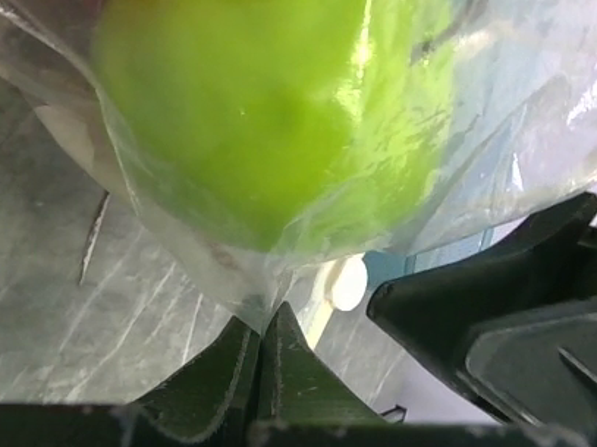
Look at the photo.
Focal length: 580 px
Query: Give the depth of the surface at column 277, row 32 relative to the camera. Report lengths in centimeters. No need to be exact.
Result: 10
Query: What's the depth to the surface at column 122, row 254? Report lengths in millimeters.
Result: 224
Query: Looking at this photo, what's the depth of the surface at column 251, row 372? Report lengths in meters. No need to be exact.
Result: 0.10
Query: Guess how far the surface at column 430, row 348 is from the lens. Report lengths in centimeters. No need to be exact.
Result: 19
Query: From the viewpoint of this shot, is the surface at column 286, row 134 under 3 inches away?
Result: Nope.
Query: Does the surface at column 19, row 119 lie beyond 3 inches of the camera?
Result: Yep.
